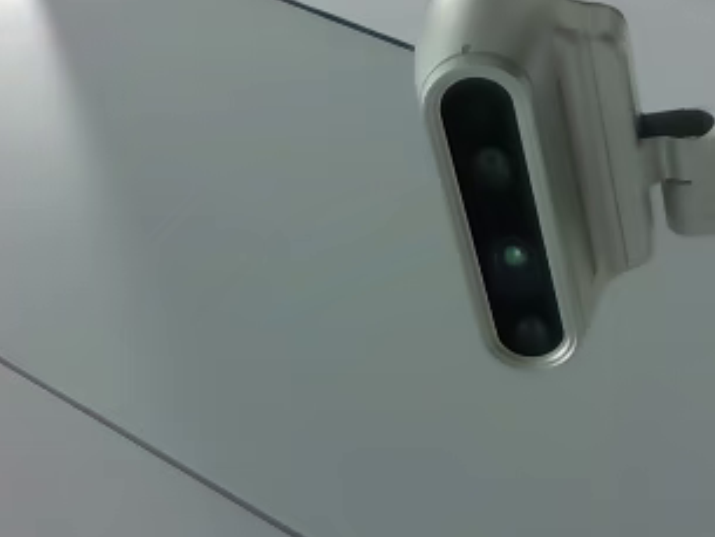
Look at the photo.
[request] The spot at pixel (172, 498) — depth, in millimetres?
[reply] 698 mm.
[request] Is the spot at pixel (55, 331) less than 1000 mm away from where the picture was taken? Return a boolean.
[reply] True
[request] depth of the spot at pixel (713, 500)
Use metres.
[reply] 0.709 m.
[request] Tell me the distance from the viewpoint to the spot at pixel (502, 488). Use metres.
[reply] 0.709 m.
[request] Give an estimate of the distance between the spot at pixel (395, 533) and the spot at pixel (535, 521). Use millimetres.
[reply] 68 mm.
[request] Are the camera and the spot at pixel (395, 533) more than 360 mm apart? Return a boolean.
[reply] True
